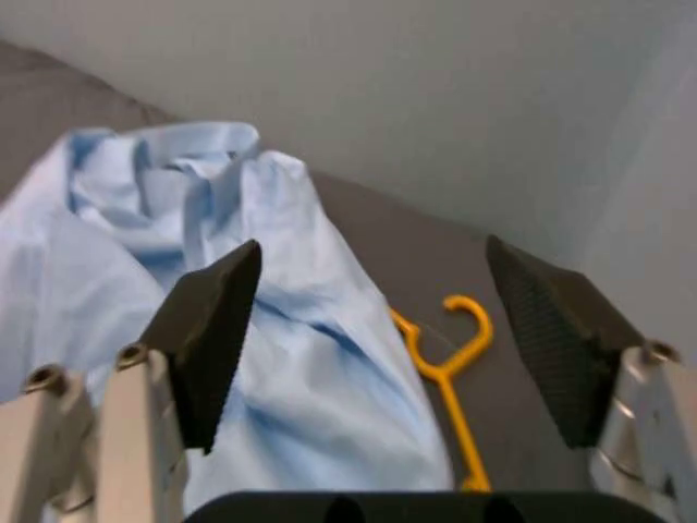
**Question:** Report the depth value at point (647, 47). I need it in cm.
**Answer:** 40.8 cm

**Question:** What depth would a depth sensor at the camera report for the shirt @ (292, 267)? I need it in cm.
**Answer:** 36.2 cm

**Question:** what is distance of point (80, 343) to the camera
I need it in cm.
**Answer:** 33.4 cm

